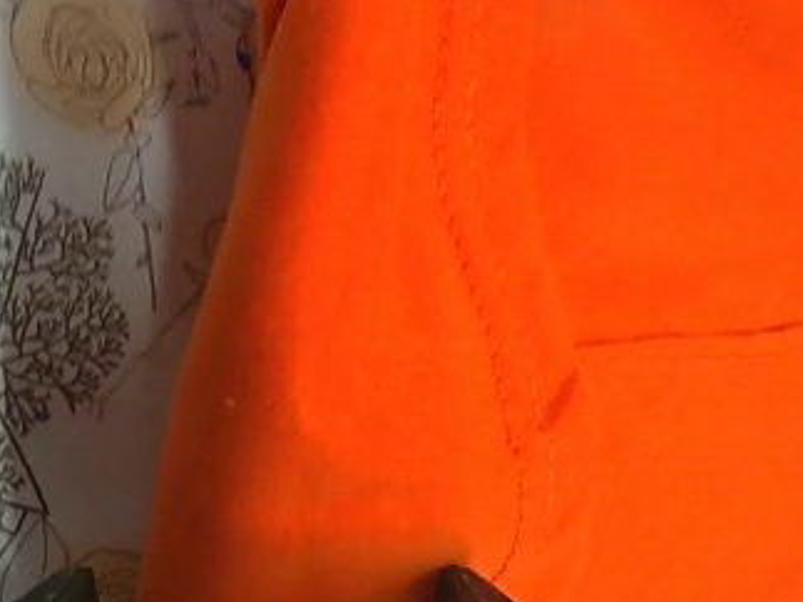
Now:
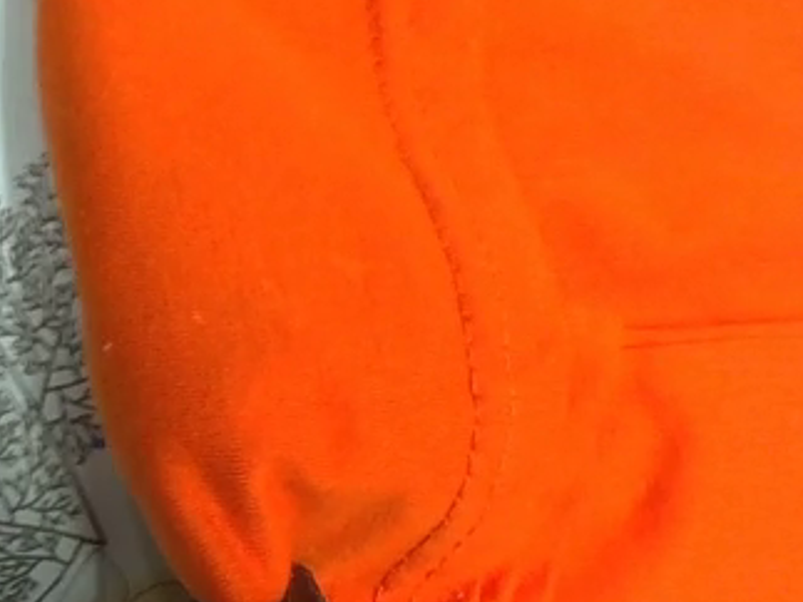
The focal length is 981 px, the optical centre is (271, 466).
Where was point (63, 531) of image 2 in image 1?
[8, 501]
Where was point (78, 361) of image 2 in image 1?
[20, 338]
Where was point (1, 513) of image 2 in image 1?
out of view
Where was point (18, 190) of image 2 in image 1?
out of view
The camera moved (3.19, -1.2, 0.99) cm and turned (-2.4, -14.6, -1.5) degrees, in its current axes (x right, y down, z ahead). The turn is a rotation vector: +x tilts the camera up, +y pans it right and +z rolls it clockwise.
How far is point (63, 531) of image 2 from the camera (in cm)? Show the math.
In image 1: (8, 501)
Lens distortion: small
With the camera's turn undone = (8, 501) rotated by (2.4, 14.6, 1.5) degrees = (264, 456)
Disparity in x = 264 - 63 = 201 px
Pixels from centre = 264 - 271 = -7 px
Depth = (focal length * move right - pixels from centre * move ahead) / disparity = (981 * 3.19 - (-7) * 0.99) / 201 = (3129.39 - (-6.93)) / 201 = 3136.32 / 201 = 15.6 cm
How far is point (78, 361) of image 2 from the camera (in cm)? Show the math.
In image 1: (20, 338)
Lens distortion: small
With the camera's turn undone = (20, 338) rotated by (2.4, 14.6, 1.5) degrees = (278, 297)
Disparity in x = 278 - 78 = 200 px
Pixels from centre = 278 - 271 = 7 px
Depth = (focal length * move right - pixels from centre * move ahead) / disparity = (981 * 3.19 - 7 * 0.99) / 200 = (3129.39 - 6.93) / 200 = 3122.46 / 200 = 15.6 cm
